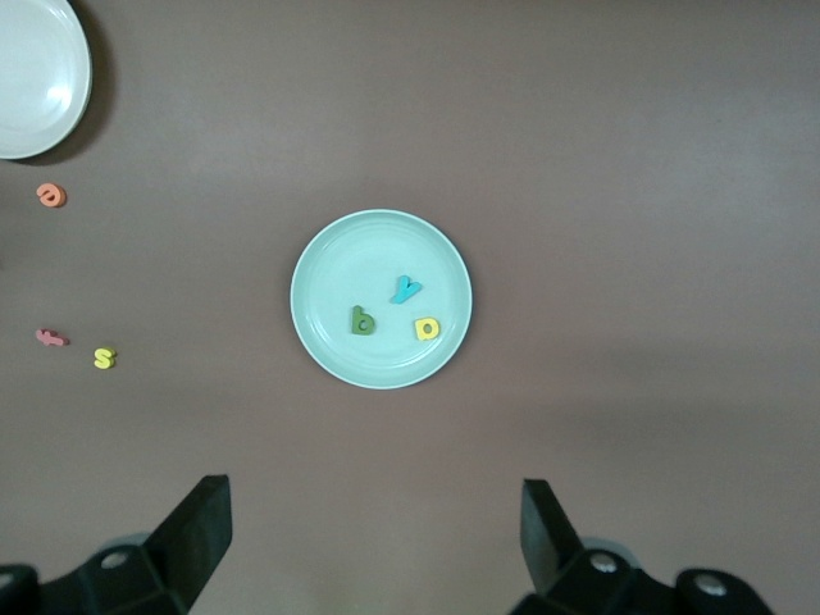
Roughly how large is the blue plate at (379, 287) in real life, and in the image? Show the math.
Physical span ≈ 19.7 cm
Edges: (291, 299), (470, 299)
Span in the image = 470 - 291 = 179 px
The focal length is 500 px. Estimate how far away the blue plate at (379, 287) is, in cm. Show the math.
Depth = focal length · physical span / span in the image = 500 · 19.7 / 179 = 55.0 cm
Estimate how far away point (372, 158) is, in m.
0.540
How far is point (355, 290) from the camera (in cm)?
56.0
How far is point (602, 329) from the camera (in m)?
0.563
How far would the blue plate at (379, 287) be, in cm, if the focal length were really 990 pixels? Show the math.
Depth = focal length · physical span / span in the image = 990 · 19.7 / 179 = 109.0 cm
